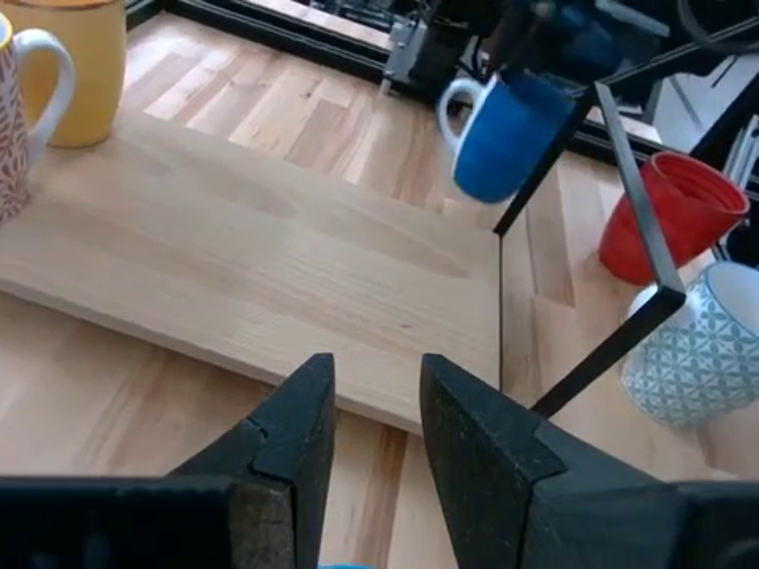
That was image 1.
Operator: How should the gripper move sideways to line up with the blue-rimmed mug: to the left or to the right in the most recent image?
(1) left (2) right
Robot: (2)
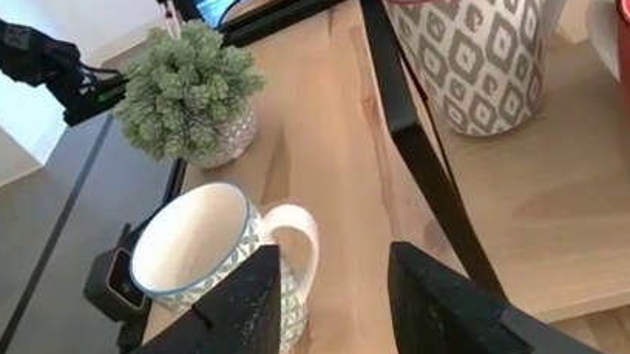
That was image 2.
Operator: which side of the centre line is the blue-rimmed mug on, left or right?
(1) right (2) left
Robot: (2)
